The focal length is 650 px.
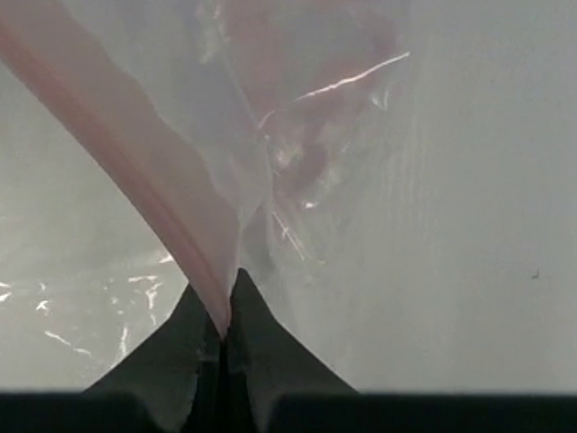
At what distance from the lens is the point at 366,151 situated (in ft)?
1.079

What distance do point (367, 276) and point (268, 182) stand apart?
0.076 metres

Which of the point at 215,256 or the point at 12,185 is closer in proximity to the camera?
the point at 12,185

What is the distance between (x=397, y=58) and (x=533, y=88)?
0.074 meters

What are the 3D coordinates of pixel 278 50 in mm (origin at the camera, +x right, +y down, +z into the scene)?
(-5, -79, 305)

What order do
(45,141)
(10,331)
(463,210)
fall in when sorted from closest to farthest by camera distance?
(45,141)
(10,331)
(463,210)

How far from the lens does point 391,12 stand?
1.018 feet

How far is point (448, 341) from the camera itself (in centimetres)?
37.2

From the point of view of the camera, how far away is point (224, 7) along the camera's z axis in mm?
295

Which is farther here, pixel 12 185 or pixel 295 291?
pixel 295 291

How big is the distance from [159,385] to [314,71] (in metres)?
0.249

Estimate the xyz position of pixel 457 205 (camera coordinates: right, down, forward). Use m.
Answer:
(0.087, -0.006, 0.348)

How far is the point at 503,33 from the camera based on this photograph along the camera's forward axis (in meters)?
0.325

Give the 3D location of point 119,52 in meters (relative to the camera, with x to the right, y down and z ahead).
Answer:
(-0.078, -0.076, 0.292)

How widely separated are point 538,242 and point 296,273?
0.438ft

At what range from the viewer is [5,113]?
290 millimetres

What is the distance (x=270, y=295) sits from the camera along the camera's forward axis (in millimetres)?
343

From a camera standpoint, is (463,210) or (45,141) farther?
(463,210)

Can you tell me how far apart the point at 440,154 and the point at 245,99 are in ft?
0.343

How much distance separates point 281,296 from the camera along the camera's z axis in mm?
344

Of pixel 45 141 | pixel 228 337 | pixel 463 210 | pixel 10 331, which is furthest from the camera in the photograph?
pixel 463 210

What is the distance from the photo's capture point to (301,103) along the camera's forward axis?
0.315 m
